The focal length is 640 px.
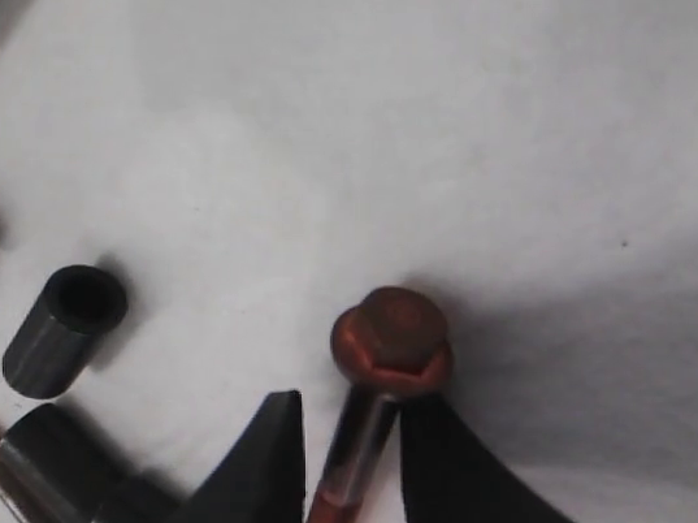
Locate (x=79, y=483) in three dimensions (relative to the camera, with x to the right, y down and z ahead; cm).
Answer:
(-6.5, 5.4, 15.9)

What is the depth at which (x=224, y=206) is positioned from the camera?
0.116m

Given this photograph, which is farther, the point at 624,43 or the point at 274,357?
the point at 274,357

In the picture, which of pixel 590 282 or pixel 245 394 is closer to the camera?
pixel 590 282

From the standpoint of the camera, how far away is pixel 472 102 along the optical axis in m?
0.090

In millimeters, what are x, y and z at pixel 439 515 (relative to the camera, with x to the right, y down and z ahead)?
(11, 32, 83)

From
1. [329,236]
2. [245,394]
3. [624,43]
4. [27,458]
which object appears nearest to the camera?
[624,43]

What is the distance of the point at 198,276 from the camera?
126 mm

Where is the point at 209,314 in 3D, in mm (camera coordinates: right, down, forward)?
(-28, 10, 128)

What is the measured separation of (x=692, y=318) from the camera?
8.9 centimetres

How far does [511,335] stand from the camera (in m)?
0.102

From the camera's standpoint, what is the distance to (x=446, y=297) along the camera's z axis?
0.104 meters

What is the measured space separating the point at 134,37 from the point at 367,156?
4.7cm

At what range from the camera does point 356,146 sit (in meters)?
0.100

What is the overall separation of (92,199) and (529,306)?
8.8 cm

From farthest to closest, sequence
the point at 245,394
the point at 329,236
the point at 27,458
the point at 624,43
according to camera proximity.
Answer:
1. the point at 27,458
2. the point at 245,394
3. the point at 329,236
4. the point at 624,43

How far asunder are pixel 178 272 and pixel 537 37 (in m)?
0.080

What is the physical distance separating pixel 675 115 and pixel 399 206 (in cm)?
4.0

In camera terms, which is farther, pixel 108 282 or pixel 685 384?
pixel 108 282

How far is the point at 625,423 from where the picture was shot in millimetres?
99

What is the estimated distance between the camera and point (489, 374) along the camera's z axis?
0.106 metres

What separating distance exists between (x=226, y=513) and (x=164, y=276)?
62mm

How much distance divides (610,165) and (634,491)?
53mm
